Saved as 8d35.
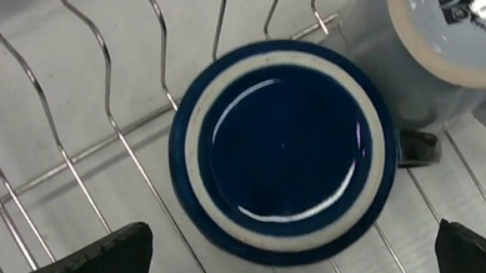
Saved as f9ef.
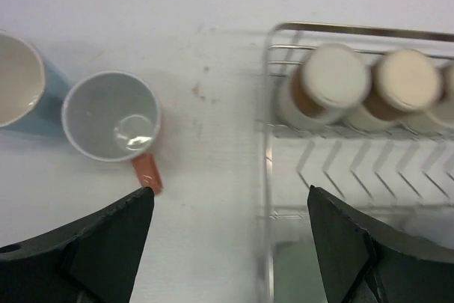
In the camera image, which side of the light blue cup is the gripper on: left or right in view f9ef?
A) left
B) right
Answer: B
